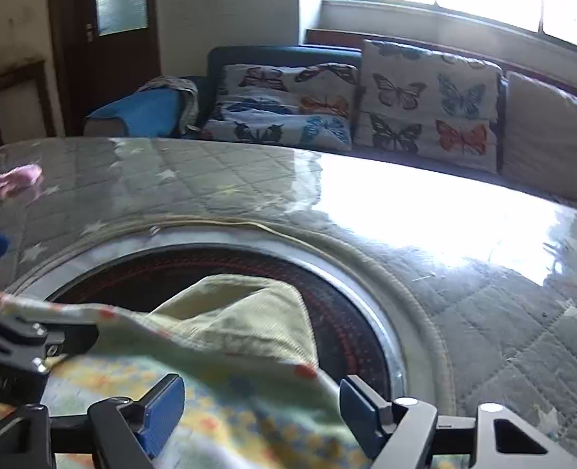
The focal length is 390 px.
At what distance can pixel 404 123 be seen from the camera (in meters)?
1.490

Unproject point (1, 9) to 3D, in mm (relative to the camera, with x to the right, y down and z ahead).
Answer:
(-2012, -1762, 1911)

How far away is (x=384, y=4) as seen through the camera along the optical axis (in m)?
2.022

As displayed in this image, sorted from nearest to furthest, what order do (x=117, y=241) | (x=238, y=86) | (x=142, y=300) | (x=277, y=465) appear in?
1. (x=277, y=465)
2. (x=142, y=300)
3. (x=117, y=241)
4. (x=238, y=86)

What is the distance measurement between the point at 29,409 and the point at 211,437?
0.076 m

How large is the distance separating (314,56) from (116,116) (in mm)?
891

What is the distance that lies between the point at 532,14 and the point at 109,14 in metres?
2.741

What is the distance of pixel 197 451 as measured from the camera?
0.409 ft

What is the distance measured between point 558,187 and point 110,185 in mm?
1619

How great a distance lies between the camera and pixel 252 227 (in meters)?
0.309

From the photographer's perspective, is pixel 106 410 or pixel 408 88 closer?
pixel 106 410

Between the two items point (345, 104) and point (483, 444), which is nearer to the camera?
point (483, 444)

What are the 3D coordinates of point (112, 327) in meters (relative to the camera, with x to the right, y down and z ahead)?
(-0.085, 0.043, 0.170)

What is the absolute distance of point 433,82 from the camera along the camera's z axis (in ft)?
4.678

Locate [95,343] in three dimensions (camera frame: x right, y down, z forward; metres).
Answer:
(-0.093, 0.051, 0.167)

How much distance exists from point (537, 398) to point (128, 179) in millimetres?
407

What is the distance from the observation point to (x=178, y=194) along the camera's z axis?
0.360 meters

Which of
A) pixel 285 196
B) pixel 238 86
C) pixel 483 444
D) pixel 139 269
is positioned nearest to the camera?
pixel 483 444

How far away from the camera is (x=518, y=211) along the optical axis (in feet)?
1.205

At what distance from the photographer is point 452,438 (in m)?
0.083

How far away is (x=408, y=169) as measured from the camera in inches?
17.09

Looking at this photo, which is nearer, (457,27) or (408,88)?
(408,88)

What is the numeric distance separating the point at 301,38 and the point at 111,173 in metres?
1.641
